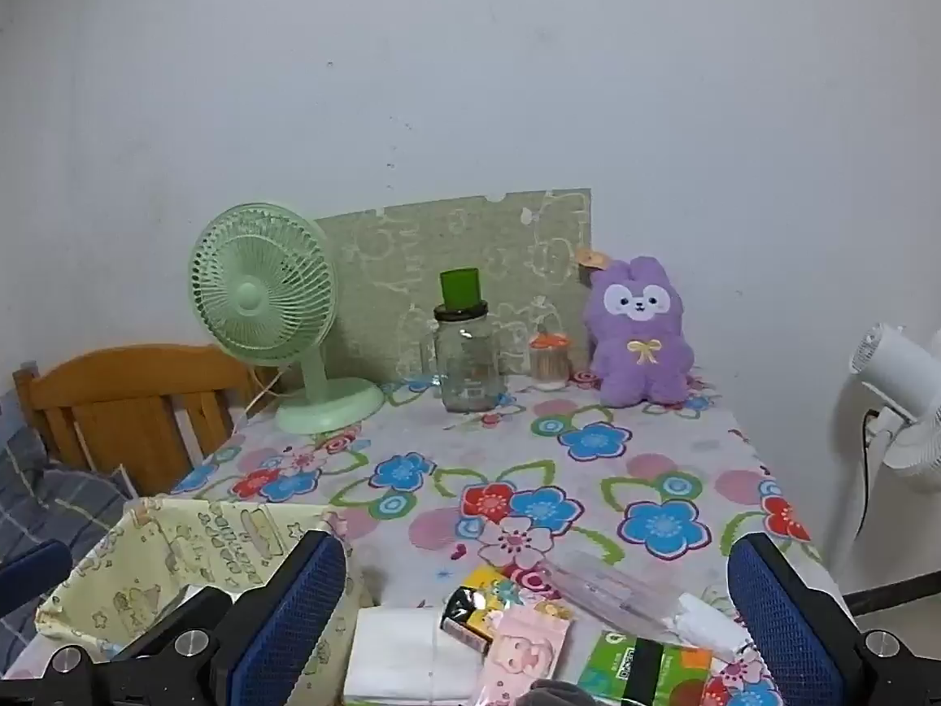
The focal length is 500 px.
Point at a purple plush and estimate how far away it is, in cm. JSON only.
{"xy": [636, 309], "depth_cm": 65.0}
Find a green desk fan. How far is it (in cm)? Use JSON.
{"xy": [261, 276], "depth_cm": 52.2}
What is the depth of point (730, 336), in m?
0.760
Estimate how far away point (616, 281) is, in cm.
68.4
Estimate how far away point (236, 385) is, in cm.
78.8
